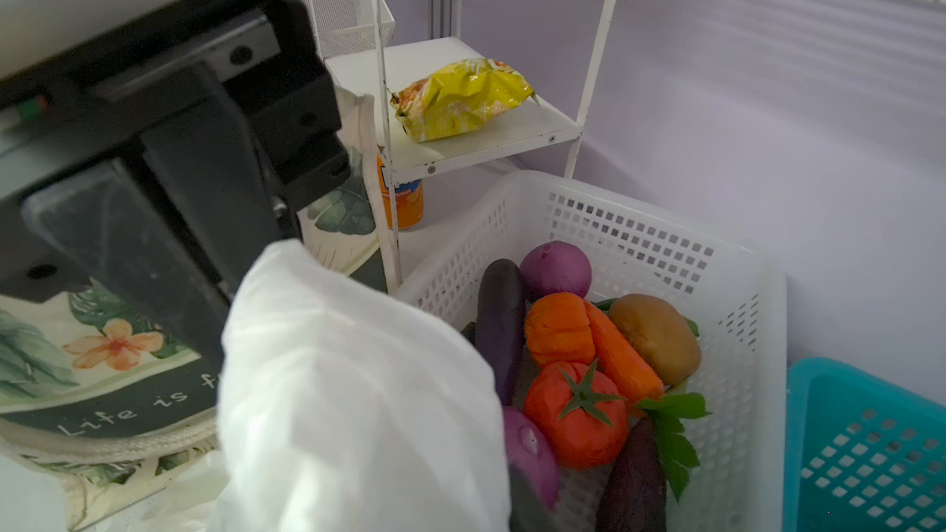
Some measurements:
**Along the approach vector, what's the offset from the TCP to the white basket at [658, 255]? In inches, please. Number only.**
12.0

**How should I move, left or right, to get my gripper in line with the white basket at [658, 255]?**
right

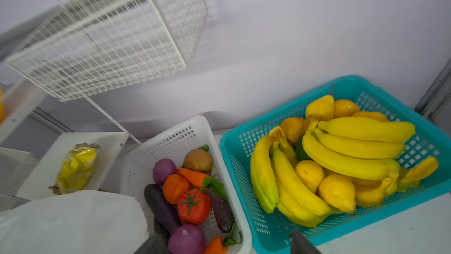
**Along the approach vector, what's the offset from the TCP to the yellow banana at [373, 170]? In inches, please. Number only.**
6.4

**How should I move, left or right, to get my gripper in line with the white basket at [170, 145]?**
left

